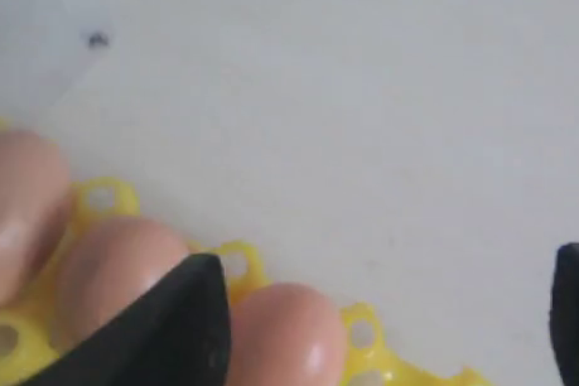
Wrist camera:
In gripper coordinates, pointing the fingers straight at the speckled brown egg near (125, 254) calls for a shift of 7.2 cm left and 2.2 cm down.
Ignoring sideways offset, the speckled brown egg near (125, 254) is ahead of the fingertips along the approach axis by 5.1 cm.
